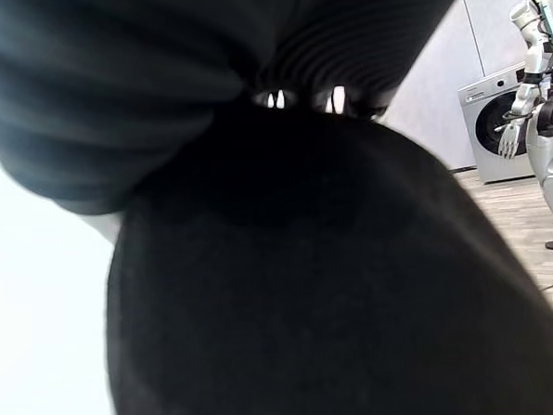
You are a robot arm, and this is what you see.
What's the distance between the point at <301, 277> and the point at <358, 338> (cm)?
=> 1.8
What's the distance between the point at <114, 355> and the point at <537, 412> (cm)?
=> 9.4
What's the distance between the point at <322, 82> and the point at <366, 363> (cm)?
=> 7.8
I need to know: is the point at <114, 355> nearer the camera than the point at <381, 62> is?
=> Yes.
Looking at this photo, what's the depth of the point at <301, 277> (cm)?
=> 6.9
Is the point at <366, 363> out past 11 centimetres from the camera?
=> No.
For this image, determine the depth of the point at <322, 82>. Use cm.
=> 9.3
